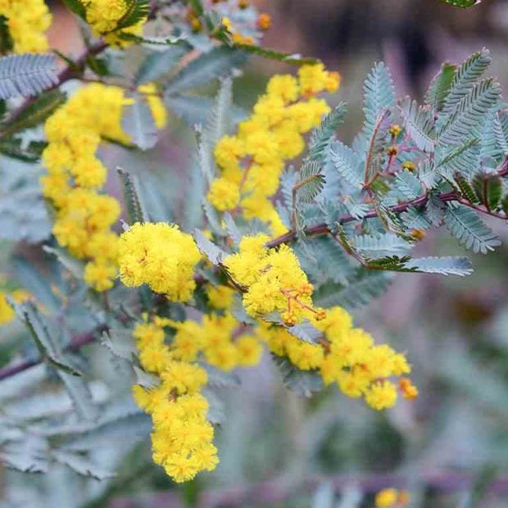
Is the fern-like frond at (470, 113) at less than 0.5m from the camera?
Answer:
yes
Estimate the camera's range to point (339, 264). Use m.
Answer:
0.266m
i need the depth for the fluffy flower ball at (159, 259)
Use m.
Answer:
0.238m
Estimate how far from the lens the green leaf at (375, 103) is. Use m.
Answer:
0.258m
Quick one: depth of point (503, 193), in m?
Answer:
0.231m
